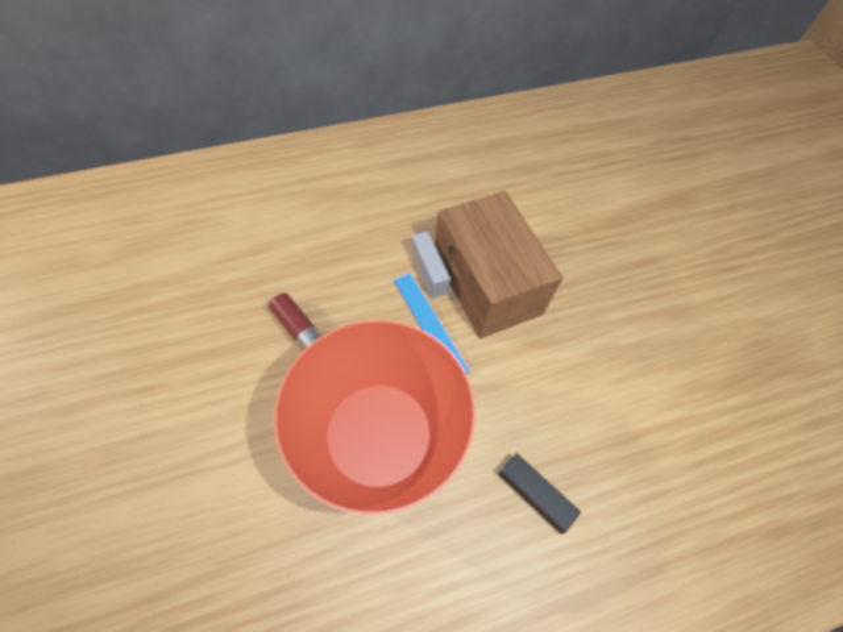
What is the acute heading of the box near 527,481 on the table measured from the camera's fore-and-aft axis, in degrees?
51

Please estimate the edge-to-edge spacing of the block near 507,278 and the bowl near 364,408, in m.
0.05

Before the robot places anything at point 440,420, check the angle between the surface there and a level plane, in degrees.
62

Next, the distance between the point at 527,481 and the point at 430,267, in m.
0.19

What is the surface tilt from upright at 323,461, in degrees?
28

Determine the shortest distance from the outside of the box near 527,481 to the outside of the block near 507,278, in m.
0.10

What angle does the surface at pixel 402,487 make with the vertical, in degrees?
29

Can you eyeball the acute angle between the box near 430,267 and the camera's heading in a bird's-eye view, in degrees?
25

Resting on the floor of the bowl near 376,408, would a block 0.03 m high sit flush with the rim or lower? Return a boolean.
true

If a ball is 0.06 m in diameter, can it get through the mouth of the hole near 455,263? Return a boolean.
false

